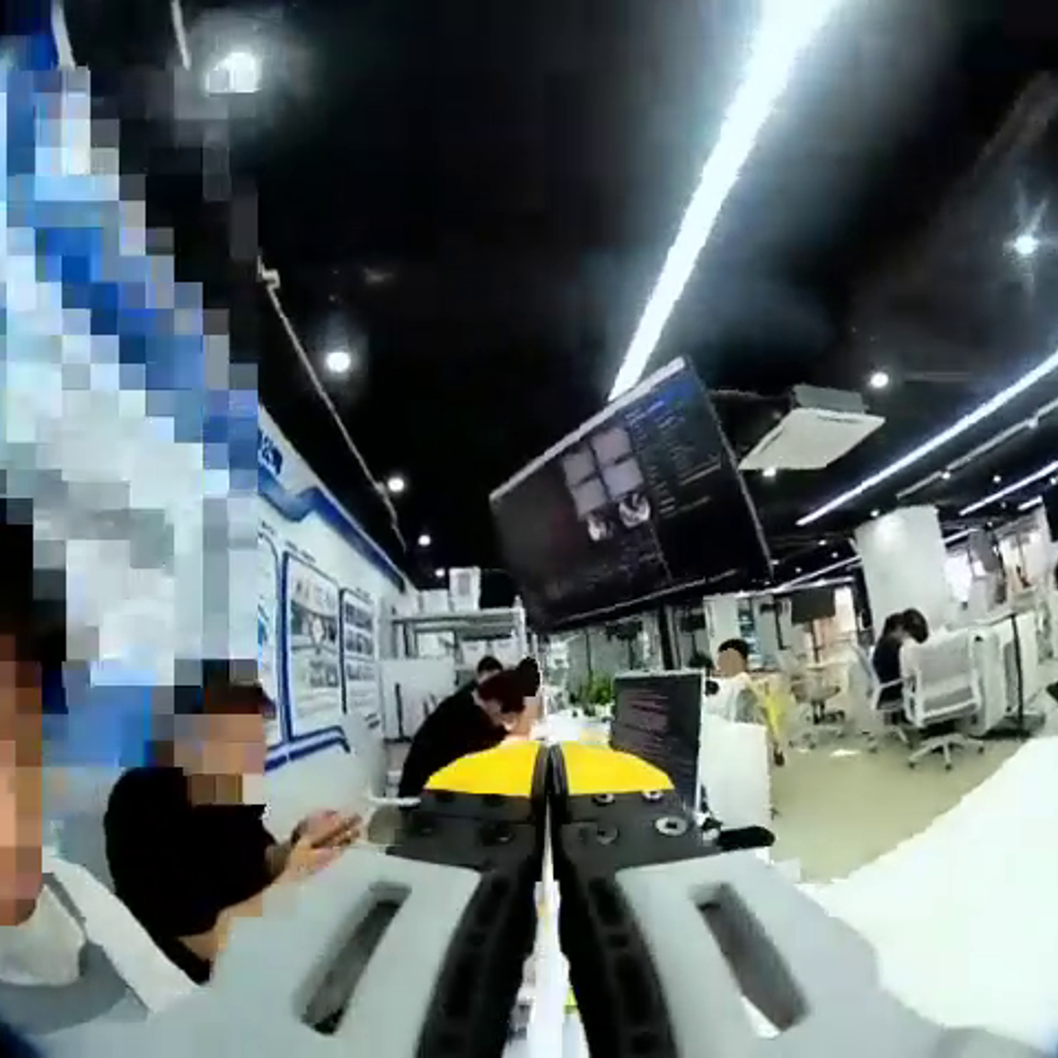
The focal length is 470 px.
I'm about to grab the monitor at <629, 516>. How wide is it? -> 34.1 cm
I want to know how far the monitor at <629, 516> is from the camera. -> 78.4 cm
